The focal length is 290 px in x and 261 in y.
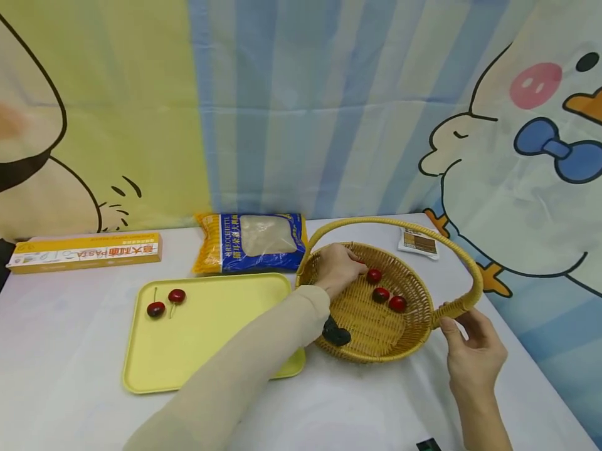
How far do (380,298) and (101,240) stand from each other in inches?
23.52

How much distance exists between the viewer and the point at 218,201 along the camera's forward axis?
655 millimetres

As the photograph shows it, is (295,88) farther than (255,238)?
No

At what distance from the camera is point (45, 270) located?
53.1 centimetres

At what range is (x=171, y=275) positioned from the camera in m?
0.58

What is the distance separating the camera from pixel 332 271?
48.9 cm

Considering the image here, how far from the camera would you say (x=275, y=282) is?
611 millimetres

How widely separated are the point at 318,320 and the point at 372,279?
10.23 inches

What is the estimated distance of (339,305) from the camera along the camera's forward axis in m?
0.60

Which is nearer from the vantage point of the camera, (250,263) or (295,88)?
(295,88)

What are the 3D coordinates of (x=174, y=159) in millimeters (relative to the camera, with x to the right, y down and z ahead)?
(-249, -144, 555)

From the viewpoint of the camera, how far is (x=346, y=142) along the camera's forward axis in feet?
2.03

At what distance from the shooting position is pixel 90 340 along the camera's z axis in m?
0.47

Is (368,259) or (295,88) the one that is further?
(368,259)

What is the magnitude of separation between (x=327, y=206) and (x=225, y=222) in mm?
264

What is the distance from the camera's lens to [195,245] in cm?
65.7

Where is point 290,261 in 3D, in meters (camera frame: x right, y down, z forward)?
(-0.023, 0.087, 0.631)

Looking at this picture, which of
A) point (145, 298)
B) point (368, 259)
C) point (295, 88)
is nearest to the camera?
point (295, 88)

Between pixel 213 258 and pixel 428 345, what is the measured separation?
465mm

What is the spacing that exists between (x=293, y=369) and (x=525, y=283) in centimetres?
53.2

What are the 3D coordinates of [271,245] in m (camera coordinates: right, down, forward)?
(-0.064, 0.049, 0.639)

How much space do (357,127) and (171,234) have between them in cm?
48.9

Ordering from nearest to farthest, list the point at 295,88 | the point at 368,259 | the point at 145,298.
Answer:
the point at 295,88 → the point at 145,298 → the point at 368,259
